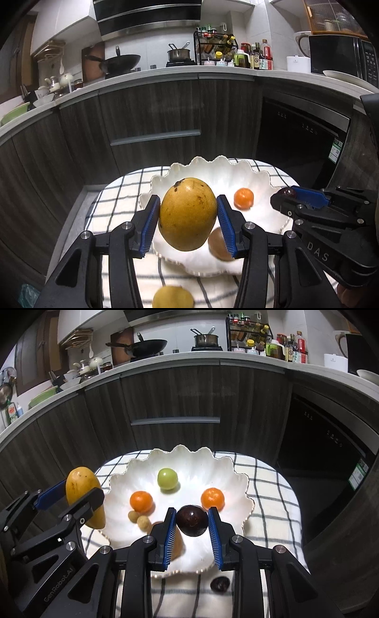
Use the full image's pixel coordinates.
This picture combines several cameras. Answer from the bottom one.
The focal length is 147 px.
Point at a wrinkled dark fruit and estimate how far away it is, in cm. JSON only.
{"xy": [220, 584], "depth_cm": 16.6}
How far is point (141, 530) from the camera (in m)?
0.257
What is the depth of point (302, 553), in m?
0.188
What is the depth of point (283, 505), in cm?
27.8
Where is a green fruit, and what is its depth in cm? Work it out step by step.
Location: (167, 478)
Edge pixels: (167, 467), (167, 490)
Span in the image = 490 - 467 = 23 px
Physical span ≈ 4.7 cm
Distance from the camera = focal length × physical span / span in the image = 147 × 4.7 / 23 = 30.0 cm
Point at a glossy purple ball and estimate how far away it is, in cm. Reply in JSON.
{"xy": [192, 520], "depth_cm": 10.9}
